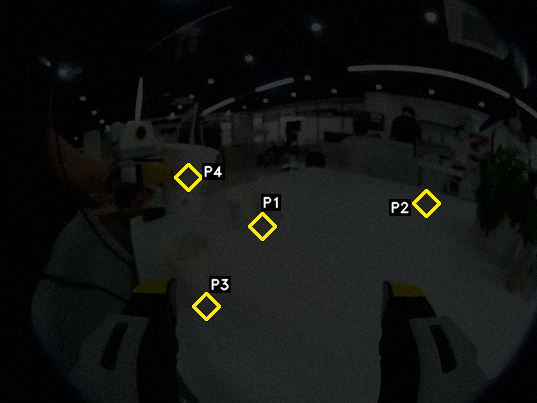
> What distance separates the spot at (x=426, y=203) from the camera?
569 millimeters
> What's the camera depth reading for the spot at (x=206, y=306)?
216 millimeters
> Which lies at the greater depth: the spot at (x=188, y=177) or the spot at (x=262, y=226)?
the spot at (x=262, y=226)
